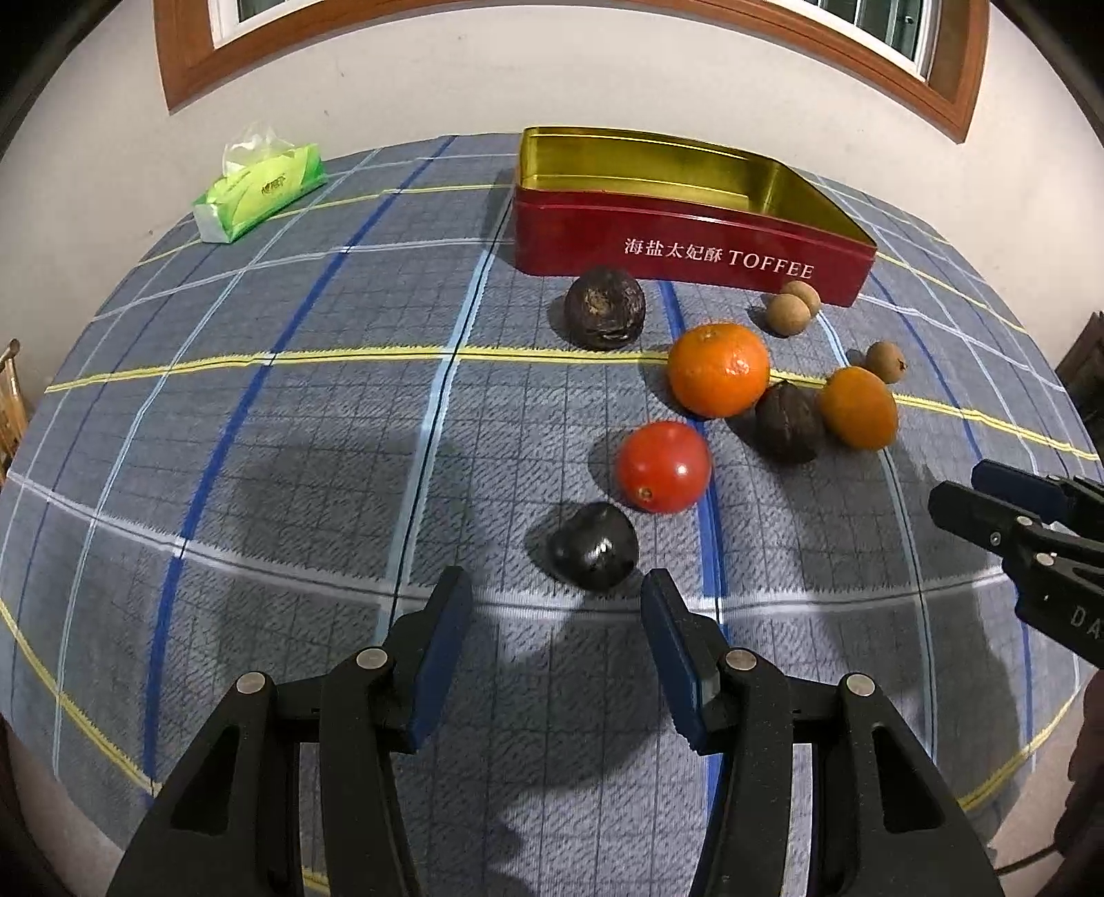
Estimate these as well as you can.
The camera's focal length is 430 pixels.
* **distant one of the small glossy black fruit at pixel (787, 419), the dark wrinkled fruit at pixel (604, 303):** dark wrinkled fruit
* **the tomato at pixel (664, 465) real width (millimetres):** 31
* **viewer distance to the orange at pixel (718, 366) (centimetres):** 14
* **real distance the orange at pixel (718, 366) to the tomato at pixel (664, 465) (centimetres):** 5
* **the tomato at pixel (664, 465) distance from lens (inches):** 5
